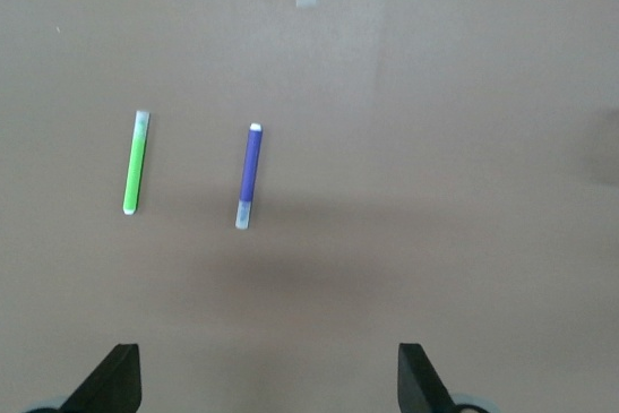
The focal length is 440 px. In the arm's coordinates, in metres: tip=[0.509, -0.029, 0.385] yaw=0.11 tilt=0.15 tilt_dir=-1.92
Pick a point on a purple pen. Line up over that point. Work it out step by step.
Purple pen: at (255, 131)
Going straight down, the gripper lands at: (309, 168)
Offset right in the picture: about -0.065 m
Offset up in the picture: about 0.047 m
Picture right, in the arm's axes = (cos(yaw), sin(yaw)) = (cos(0.11), sin(0.11)) = (0.994, 0.110)
Picture up, in the arm's axes = (-sin(yaw), cos(yaw)) = (-0.110, 0.994)
Move = offset right * picture right + offset up * picture up = -0.065 * (0.994, 0.110) + 0.047 * (-0.110, 0.994) = (-0.070, 0.040) m
Goal = tip + move = (0.509, -0.029) + (-0.070, 0.040) = (0.439, 0.011) m
Length of the move = sqrt((-0.070)^2 + 0.040^2) = 0.081 m
Lined up before the move (within 0.02 m)? 0.081 >= 0.02, so no
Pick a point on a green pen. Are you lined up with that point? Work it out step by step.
Green pen: at (142, 115)
Going straight down, the gripper lands at: (309, 168)
Offset right in the picture: about -0.207 m
Offset up in the picture: about 0.069 m
Picture right, in the arm's axes = (cos(yaw), sin(yaw)) = (cos(0.11), sin(0.11)) = (0.994, 0.110)
Picture up, in the arm's axes = (-sin(yaw), cos(yaw)) = (-0.110, 0.994)
Move = offset right * picture right + offset up * picture up = -0.207 * (0.994, 0.110) + 0.069 * (-0.110, 0.994) = (-0.213, 0.046) m
Goal = tip + move = (0.509, -0.029) + (-0.213, 0.046) = (0.296, 0.017) m
Length of the move = sqrt((-0.213)^2 + 0.046^2) = 0.218 m
Lined up (within 0.02 m)? 0.218 >= 0.02, so no
